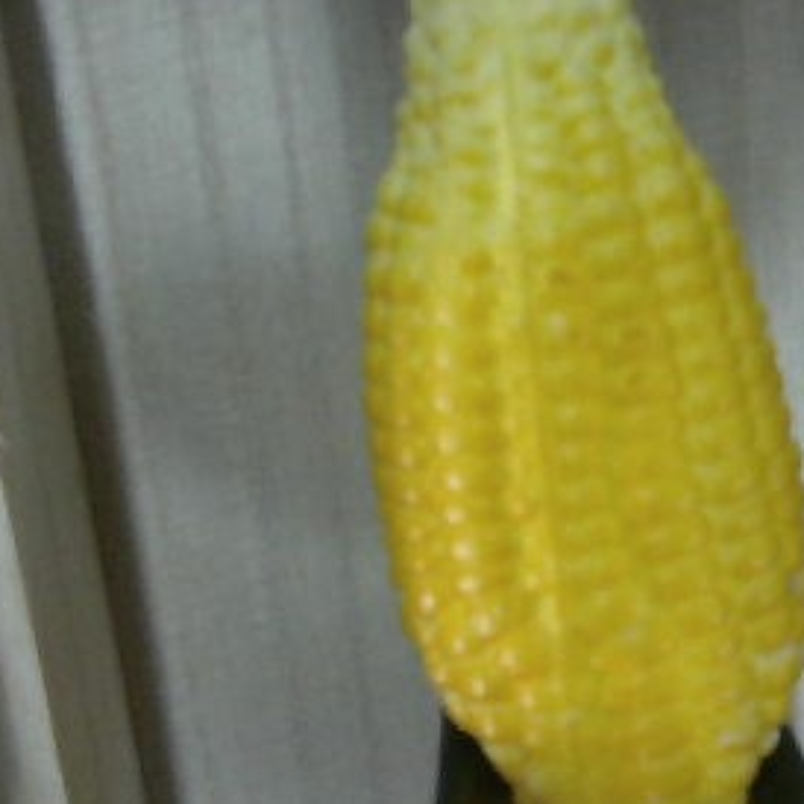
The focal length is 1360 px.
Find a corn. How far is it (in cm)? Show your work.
Location: (585, 453)
Edges: (373, 456), (778, 388)
Apparent size = sqrt((778 - 373)^2 + (456 - 388)^2) = 411 px
Actual size ≈ 4.0 cm
Depth = focal length * actual size / apparent size = 1360 * 4.0 / 411 = 13.2 cm
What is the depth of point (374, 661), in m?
0.204
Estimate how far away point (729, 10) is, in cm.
19.0
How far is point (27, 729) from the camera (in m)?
0.160
